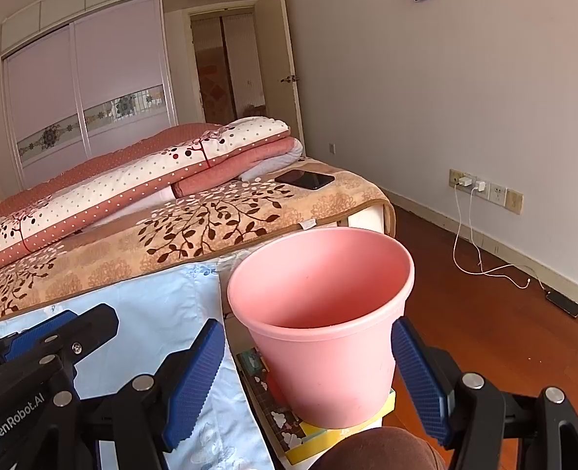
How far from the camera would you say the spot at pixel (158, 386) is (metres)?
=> Estimated at 0.077 metres.
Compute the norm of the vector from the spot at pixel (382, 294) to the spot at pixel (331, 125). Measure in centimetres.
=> About 215.8 centimetres.
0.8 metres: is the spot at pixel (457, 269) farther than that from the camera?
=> Yes.
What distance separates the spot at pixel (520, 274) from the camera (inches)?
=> About 38.1 inches from the camera.
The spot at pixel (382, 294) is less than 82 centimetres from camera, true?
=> Yes.
